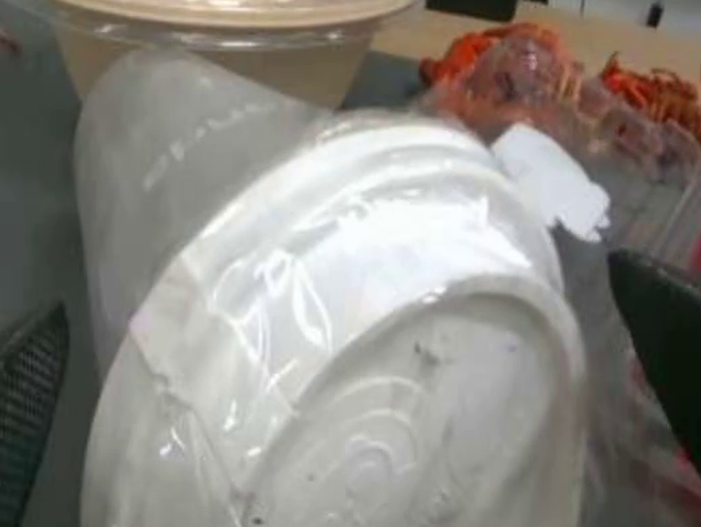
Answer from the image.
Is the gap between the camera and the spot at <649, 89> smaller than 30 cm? No
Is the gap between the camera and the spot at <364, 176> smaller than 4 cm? No
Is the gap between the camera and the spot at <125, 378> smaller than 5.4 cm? No
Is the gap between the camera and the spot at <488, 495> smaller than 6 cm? No
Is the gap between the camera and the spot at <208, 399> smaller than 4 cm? No
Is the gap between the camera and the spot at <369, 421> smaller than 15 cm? Yes
